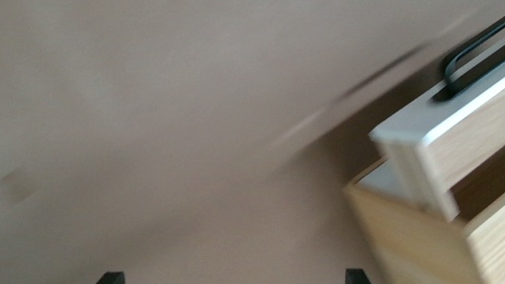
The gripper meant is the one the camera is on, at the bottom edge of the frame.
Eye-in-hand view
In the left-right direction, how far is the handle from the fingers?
Right by 19.9 centimeters.
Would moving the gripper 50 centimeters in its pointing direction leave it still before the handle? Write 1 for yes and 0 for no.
0
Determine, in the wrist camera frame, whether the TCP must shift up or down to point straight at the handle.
Up.
